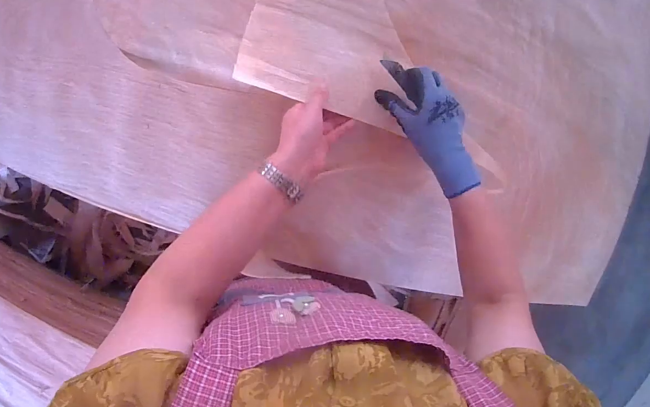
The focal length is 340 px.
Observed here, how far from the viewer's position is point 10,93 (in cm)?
38.4

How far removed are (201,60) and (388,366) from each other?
0.444 m

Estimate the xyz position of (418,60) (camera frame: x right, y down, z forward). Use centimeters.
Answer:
(15.2, -22.2, 48.6)

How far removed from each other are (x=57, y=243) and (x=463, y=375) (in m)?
1.506

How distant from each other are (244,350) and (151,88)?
0.389 metres

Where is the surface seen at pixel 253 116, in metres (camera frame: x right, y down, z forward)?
(-0.106, -0.127, 0.481)

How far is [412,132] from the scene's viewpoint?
43.1cm

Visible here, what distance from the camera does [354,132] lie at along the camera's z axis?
50.9 cm

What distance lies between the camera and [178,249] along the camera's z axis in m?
0.339

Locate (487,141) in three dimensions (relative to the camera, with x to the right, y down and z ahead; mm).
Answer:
(298, -104, 560)

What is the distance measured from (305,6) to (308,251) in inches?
15.46

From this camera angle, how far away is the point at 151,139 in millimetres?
460

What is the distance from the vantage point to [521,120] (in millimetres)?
563

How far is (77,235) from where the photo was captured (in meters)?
1.107

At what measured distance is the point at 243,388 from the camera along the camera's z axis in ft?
0.633

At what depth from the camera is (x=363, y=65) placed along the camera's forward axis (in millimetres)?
461
